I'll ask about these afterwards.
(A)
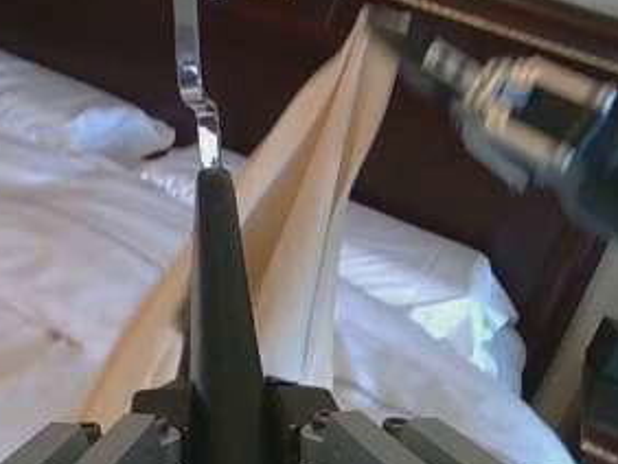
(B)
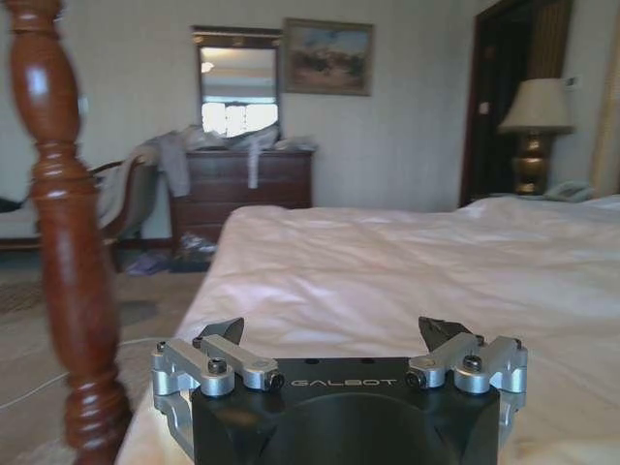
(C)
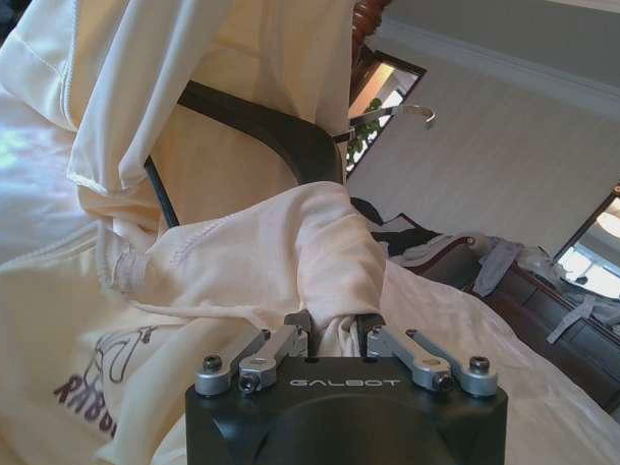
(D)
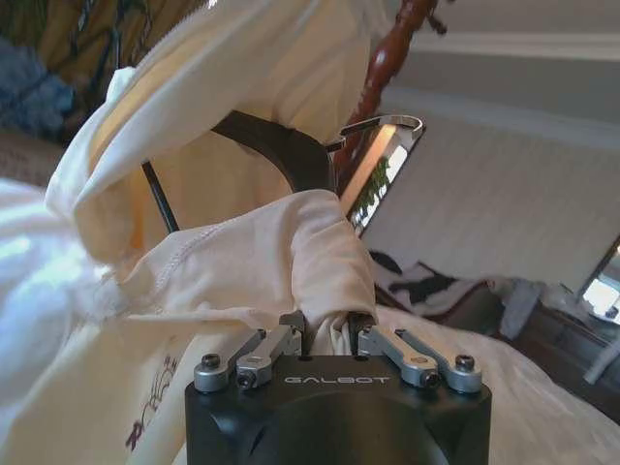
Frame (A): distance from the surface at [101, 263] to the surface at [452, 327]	2 ft
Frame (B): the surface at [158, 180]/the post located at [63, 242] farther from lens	the surface at [158, 180]
